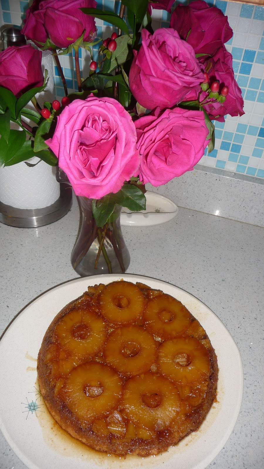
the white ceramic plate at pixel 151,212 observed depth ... 99.2 cm
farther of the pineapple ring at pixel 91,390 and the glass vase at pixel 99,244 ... the glass vase
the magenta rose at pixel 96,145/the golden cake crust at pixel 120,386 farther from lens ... the golden cake crust
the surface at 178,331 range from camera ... 70.2 cm
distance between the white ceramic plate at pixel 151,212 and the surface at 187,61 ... 48.6 cm
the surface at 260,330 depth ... 79.1 cm
